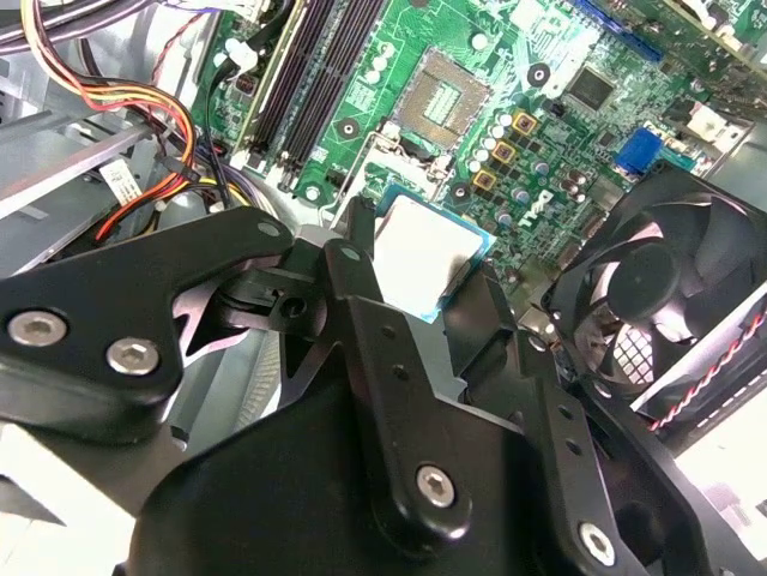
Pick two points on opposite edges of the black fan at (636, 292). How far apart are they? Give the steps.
Real size ~ 9.3 cm
Opposite edges: (571, 354), (736, 200)
Size in pixels = sqrt((736 - 571)**2 + (354 - 200)**2) = 226 px
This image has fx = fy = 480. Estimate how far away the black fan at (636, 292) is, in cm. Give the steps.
Depth = focal length * real size / size in pixels = 480 * 9.3 / 226 = 19.8 cm
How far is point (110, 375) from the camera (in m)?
0.06
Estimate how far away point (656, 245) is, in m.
0.20
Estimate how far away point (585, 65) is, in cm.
24.8
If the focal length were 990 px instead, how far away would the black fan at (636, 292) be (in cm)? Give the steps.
Depth = focal length * real size / size in pixels = 990 * 9.3 / 226 = 40.7 cm
